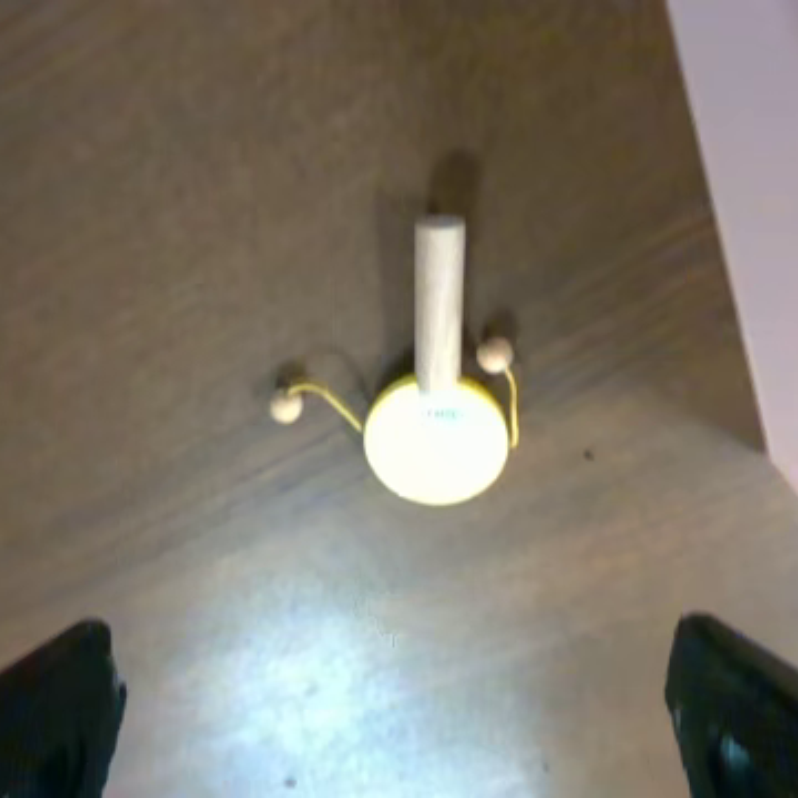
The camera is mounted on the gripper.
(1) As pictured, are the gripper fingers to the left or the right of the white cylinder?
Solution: left
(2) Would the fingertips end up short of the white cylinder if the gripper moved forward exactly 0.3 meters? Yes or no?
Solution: No.
